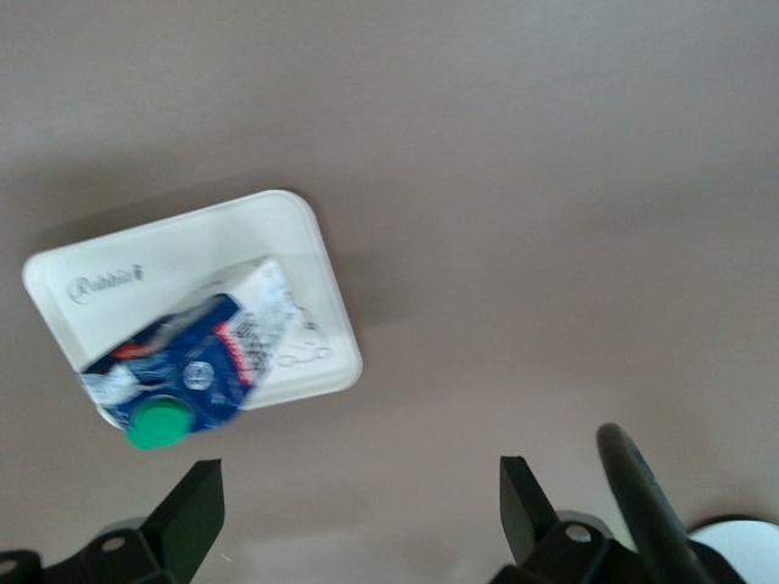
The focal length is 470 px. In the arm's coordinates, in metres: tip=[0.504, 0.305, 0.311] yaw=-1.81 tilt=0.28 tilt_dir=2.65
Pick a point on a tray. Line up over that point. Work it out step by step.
Tray: at (329, 281)
Going straight down, the gripper lands at: (400, 237)
Error right in the picture ≈ -0.068 m
Error up in the picture ≈ -0.042 m
Picture right, in the arm's axes = (cos(yaw), sin(yaw)) = (cos(-1.81), sin(-1.81)) = (-0.237, -0.972)
Picture up, in the arm's axes = (-sin(yaw), cos(yaw)) = (0.972, -0.237)
Move = error right · picture right + error up · picture up = -0.068 · (-0.237, -0.972) + (-0.042) · (0.972, -0.237) = (-0.025, 0.076) m
Goal = tip + move = (0.504, 0.305) + (-0.025, 0.076) = (0.479, 0.381) m
Distance to move = √((-0.025)² + 0.076²) = 0.080 m
Lined up before moving (within 0.02 m)? 0.080 ≥ 0.02, so no
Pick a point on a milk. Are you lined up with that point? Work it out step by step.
Milk: at (195, 364)
Going straight down, the gripper lands at: (400, 237)
Error right in the picture ≈ -0.117 m
Error up in the picture ≈ -0.031 m
Picture right, in the arm's axes = (cos(yaw), sin(yaw)) = (cos(-1.81), sin(-1.81)) = (-0.237, -0.972)
Picture up, in the arm's axes = (-sin(yaw), cos(yaw)) = (0.972, -0.237)
Move = error right · picture right + error up · picture up = -0.117 · (-0.237, -0.972) + (-0.031) · (0.972, -0.237) = (-0.002, 0.121) m
Goal = tip + move = (0.504, 0.305) + (-0.002, 0.121) = (0.502, 0.426) m
Distance to move = √((-0.002)² + 0.121²) = 0.121 m
Lined up (within 0.02 m)? 0.121 ≥ 0.02, so no
